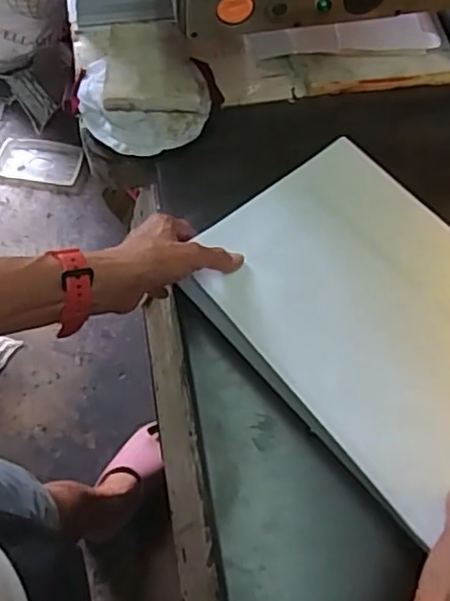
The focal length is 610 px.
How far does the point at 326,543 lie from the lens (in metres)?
0.539

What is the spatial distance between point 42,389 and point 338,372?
1109mm

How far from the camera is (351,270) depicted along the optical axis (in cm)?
57.6

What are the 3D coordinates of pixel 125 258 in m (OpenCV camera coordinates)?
(-0.082, -0.036, 0.497)

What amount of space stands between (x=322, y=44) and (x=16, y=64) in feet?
4.836

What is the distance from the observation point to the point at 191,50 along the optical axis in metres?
0.773

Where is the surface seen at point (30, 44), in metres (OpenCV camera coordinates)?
(-0.614, -0.806, 1.833)

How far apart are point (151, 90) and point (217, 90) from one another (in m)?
0.087

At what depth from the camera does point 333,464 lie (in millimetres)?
565

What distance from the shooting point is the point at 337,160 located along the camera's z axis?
614 mm

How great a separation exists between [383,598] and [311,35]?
2.048 ft

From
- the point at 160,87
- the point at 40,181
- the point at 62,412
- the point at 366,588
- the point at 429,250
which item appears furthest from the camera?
the point at 40,181

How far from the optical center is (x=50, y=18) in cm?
173.1

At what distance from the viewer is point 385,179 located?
0.597 meters

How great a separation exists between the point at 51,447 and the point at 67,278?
1.079m

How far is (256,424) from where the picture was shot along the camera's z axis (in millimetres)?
577

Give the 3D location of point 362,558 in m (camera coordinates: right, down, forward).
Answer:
(0.110, 0.206, 0.531)

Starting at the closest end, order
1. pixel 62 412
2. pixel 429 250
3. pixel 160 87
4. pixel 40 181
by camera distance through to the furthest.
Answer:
pixel 429 250
pixel 160 87
pixel 62 412
pixel 40 181

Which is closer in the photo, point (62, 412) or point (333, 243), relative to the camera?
point (333, 243)

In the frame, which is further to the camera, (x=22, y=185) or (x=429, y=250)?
(x=22, y=185)

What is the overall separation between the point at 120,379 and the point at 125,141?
2.968 ft

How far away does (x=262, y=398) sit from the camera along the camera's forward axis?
1.919 feet

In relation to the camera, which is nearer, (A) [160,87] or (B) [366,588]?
(B) [366,588]
